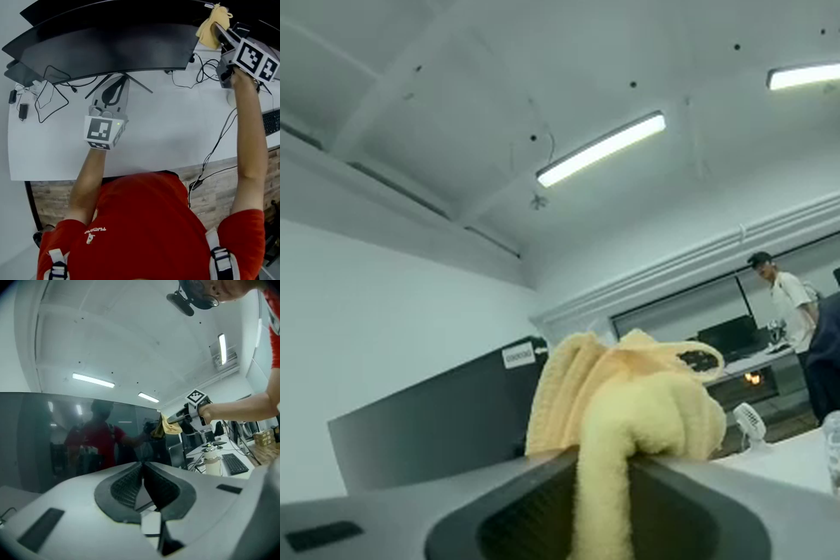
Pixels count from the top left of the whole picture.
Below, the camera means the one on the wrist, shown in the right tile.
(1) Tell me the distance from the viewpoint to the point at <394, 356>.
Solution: 1675 mm
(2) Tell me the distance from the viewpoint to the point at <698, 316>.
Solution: 3034 mm
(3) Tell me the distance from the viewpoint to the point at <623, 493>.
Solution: 76 mm
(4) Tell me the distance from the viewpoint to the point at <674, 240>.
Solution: 3093 mm
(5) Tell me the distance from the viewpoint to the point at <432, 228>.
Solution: 2955 mm
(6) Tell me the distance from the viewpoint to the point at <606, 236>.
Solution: 3556 mm
